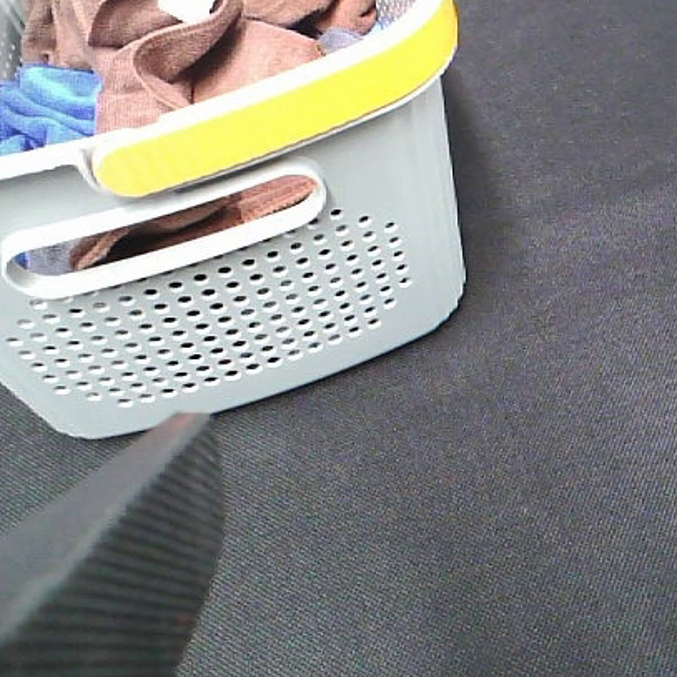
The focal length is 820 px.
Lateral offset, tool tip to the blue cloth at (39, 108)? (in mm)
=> 236 millimeters to the left
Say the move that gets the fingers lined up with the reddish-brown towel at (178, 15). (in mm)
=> 148 millimeters to the left, 33 millimeters up
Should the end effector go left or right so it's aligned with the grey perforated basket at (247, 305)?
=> left
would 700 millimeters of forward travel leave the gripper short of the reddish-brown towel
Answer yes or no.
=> no
